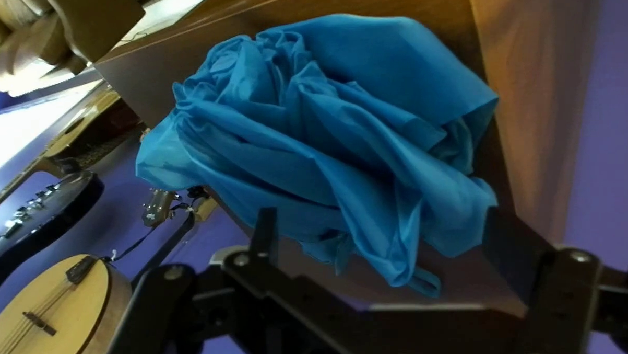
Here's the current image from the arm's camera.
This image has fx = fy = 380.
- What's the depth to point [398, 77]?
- That's 7.7 inches.
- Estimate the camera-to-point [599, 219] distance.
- 18.8 inches or so.
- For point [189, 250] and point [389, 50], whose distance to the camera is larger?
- The farther one is point [189, 250].
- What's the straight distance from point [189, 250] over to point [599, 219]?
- Just about 28.1 inches.
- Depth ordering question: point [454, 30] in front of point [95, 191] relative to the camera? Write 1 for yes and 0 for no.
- 1
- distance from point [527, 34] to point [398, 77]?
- approx 5.6 inches
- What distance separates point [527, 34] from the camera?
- Looks like 10.7 inches.
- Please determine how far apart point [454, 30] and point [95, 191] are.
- It comes to 42.1 inches.
